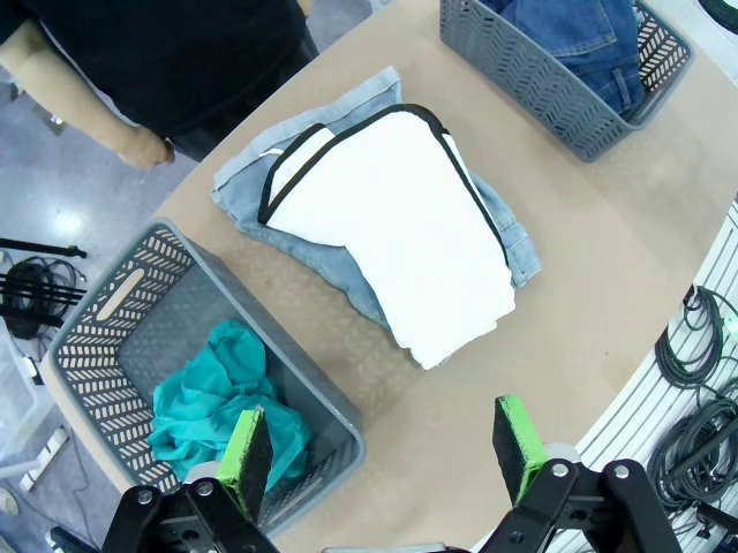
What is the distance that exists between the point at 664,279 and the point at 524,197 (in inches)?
9.02

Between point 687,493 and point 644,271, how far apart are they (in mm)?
443

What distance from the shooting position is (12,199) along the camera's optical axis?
1.528m

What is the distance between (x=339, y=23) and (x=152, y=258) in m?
1.524

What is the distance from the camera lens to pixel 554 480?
0.278ft

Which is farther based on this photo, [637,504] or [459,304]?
[459,304]

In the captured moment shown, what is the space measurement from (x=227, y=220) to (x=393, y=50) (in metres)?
0.324

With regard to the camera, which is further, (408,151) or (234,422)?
(408,151)

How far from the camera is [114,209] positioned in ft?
4.795

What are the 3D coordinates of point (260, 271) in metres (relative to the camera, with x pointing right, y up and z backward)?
(-0.129, 0.009, -0.490)

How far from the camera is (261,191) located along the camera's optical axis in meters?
0.472

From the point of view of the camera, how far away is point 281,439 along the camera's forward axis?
0.387 meters

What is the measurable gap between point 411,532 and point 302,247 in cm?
36.7

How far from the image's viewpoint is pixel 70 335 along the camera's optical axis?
0.379 metres

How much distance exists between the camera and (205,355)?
1.325 feet

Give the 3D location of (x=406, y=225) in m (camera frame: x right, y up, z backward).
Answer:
(0.041, 0.056, -0.431)

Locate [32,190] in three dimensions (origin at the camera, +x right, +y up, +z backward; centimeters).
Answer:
(-162.1, 42.6, -152.2)

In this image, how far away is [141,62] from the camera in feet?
1.543

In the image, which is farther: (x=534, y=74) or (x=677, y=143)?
(x=677, y=143)

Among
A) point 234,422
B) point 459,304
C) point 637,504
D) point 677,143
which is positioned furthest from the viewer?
point 677,143

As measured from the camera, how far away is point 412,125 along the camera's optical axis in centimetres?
45.0

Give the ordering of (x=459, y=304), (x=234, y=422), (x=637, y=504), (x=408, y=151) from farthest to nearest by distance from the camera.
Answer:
(x=408, y=151)
(x=459, y=304)
(x=234, y=422)
(x=637, y=504)

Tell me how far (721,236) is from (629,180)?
35.4 centimetres
